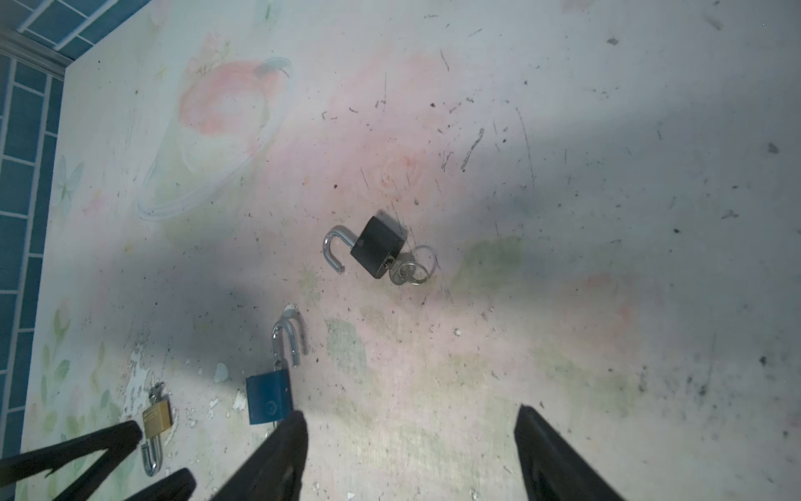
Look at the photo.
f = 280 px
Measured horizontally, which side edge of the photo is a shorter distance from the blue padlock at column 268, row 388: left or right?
left
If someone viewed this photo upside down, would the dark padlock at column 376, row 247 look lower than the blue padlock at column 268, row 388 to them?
yes
